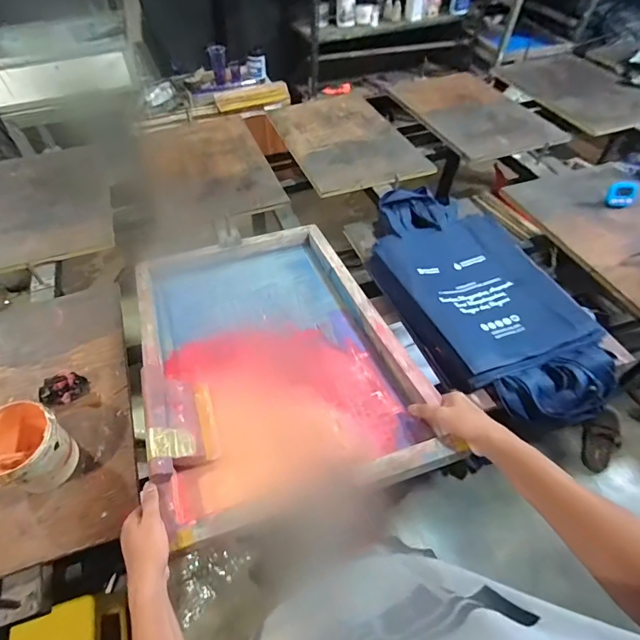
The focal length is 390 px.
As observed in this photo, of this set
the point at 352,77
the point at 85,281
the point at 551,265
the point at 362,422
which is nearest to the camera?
the point at 362,422

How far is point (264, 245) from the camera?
0.983m

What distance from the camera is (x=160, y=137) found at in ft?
4.954

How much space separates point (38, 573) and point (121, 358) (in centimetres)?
41.1

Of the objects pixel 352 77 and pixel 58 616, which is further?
pixel 352 77

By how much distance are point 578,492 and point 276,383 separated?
44.7cm

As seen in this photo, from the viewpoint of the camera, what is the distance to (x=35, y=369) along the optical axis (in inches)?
31.41

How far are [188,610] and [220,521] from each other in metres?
1.130

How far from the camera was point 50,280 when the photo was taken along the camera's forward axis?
1.002 m

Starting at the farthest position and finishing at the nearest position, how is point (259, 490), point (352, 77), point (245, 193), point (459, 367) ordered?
point (352, 77), point (245, 193), point (459, 367), point (259, 490)

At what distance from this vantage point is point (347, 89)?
2568 millimetres

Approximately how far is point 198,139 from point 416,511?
160.2 cm

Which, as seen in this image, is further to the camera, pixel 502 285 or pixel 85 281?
pixel 85 281

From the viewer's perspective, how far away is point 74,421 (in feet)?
2.396

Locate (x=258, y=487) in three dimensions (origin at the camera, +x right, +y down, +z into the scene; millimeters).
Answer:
(-96, 254, 580)

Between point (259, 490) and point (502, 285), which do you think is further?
point (502, 285)

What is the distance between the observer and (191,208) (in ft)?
4.070

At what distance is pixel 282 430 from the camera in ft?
2.120

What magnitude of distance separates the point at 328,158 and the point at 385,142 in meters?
0.270

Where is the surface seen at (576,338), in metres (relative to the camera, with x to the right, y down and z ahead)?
(0.532, 0.041, 0.891)

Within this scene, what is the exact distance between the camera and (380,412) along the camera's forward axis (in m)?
0.663

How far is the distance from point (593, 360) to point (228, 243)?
821mm

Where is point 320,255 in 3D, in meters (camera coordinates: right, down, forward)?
(-0.005, -0.158, 0.986)
